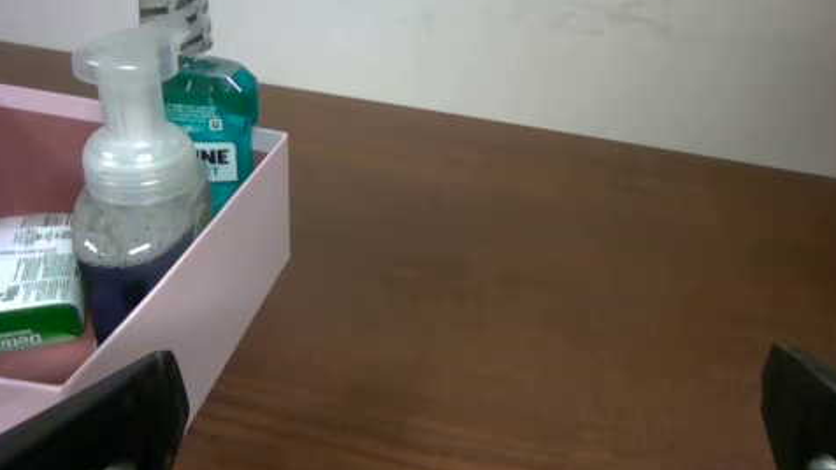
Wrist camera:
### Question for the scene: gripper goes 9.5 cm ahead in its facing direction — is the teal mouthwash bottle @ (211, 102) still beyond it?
Yes

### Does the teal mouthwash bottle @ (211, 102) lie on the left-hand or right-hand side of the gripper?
Left

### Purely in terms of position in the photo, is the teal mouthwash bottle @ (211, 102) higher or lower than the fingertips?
Higher

